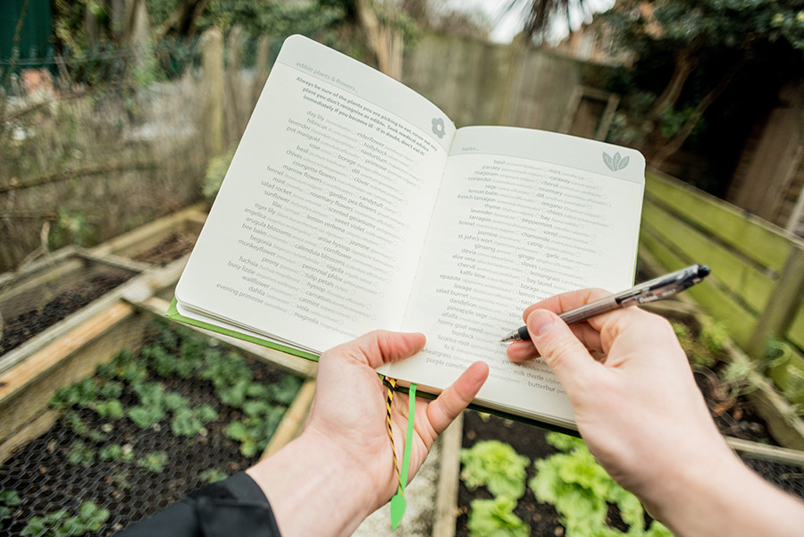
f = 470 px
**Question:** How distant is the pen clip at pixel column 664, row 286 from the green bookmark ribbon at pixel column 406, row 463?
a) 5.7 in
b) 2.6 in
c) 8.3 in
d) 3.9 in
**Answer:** c

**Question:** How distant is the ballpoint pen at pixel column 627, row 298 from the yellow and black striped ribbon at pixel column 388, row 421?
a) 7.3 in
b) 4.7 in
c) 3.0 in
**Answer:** a

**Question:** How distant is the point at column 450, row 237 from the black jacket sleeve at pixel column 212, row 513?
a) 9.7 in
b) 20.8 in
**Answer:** a

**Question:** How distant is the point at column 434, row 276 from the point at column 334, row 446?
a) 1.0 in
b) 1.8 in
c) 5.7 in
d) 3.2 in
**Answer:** c

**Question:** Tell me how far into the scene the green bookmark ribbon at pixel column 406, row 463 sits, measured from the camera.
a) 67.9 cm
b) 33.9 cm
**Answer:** b

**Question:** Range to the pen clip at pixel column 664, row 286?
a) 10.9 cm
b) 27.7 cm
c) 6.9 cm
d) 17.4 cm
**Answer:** b

